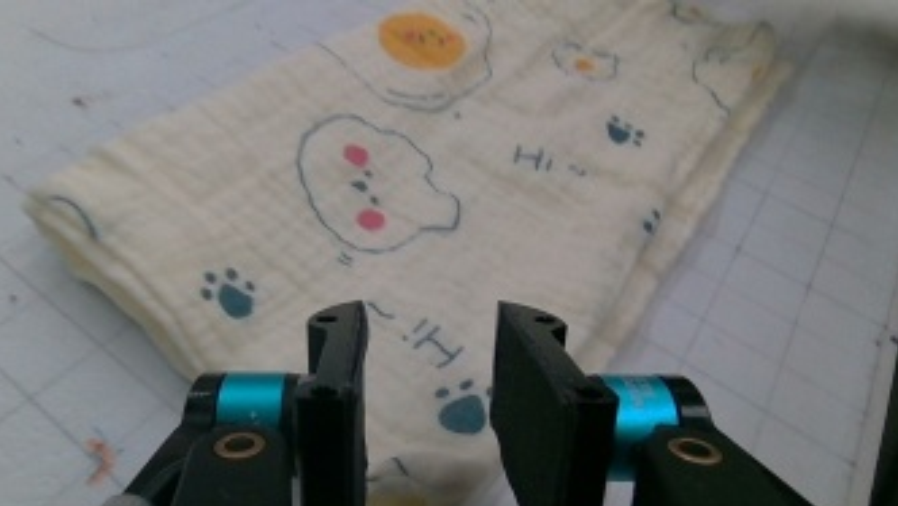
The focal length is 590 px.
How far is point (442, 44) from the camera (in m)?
0.247
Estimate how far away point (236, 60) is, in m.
0.229
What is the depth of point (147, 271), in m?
0.140
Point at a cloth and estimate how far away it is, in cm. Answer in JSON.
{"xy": [474, 155], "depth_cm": 21.0}
